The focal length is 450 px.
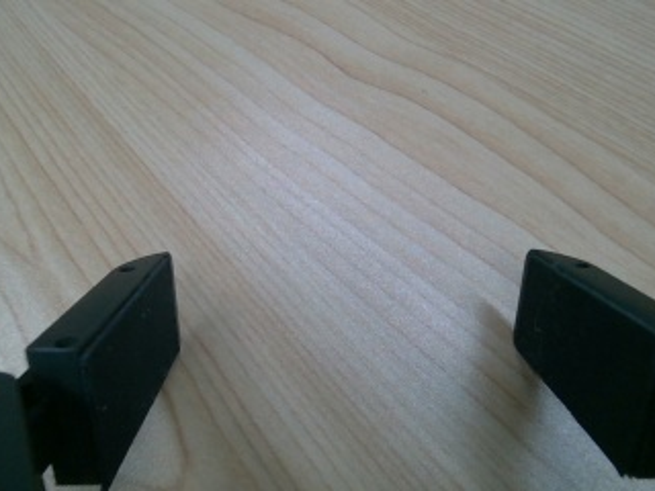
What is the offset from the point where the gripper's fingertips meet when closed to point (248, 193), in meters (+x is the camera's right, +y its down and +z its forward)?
(-0.026, -0.021, 0.009)

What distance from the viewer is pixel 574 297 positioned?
75 millimetres

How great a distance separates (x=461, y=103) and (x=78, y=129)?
0.118 metres

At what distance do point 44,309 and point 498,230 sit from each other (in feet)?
0.380

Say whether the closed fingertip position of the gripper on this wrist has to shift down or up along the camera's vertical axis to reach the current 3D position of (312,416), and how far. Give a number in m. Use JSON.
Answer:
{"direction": "down", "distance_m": 0.030}

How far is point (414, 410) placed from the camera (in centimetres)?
9.6

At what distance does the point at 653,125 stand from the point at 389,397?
4.68 inches

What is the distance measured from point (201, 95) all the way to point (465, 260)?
0.094 meters

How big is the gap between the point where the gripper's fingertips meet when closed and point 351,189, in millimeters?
25

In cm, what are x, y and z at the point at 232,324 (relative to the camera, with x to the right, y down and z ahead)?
(-2.2, 1.9, 10.4)

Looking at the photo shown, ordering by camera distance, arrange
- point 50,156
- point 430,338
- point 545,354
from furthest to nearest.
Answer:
point 50,156, point 430,338, point 545,354

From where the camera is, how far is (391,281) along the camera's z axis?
0.111 metres

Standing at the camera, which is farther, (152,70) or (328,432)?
(152,70)

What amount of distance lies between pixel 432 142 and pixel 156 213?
8.2 cm

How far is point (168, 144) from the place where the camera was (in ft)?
0.424

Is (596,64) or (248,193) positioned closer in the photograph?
(248,193)

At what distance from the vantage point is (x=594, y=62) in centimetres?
15.3

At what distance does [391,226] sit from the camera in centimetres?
11.9

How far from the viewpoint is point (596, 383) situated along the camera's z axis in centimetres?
7.0

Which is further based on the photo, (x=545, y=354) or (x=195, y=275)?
(x=195, y=275)

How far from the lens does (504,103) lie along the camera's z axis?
0.466 ft

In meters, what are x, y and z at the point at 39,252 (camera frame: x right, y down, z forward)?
(-0.074, 0.002, 0.111)

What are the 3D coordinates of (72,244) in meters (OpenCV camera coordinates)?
(-0.066, 0.000, 0.112)

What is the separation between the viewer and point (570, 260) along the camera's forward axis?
0.268ft

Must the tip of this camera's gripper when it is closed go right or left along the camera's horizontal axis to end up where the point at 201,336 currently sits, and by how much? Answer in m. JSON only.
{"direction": "left", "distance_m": 0.033}

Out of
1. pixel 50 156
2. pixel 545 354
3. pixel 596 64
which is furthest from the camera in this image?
pixel 596 64

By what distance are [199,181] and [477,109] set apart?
88 mm
